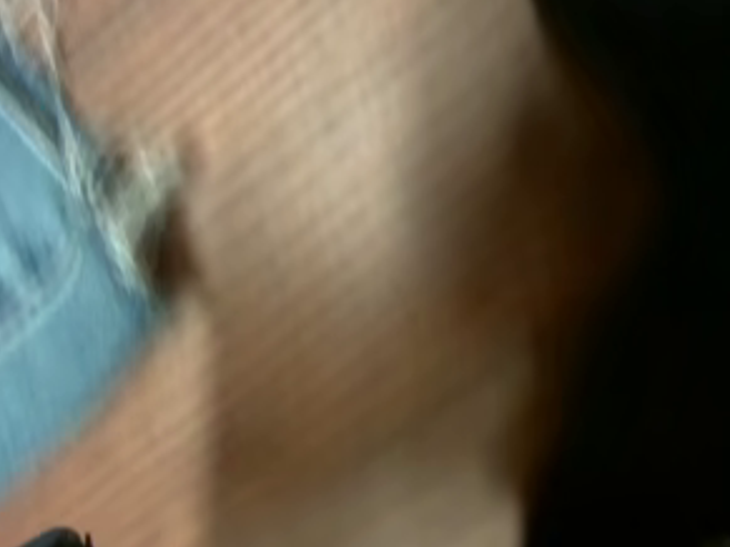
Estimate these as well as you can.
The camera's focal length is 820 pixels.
In this image, the depth of point x=615, y=445 is roughly 13.0 centimeters.
Judging by eye, point x=139, y=390 is 14.5 centimeters from the camera.
The distance between the camera and point x=11, y=154 comes out to 14.0 centimeters.
From where the picture was taken, point x=370, y=171 is about 13.1 centimeters away.
Point x=595, y=116 sits 12.4 centimeters from the camera.
Along the camera's viewing axis, point x=510, y=199 is 12.9 centimeters out.
